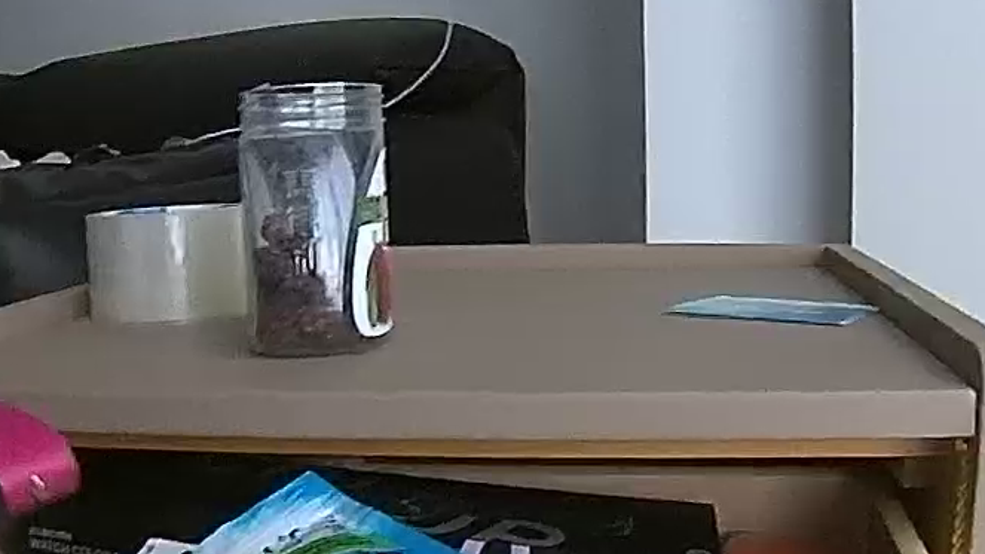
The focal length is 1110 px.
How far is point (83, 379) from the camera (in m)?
0.399
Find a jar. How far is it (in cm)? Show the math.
Location: (312, 143)
Opposite edges: (243, 222), (387, 216)
Apparent span = sqrt((387 - 243)**2 + (222 - 216)**2) = 144 px
Real span ~ 5.7 cm
Depth = focal length * real span / apparent span = 1110 * 5.7 / 144 = 43.9 cm
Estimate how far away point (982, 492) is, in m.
0.348
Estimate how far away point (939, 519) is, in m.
0.380
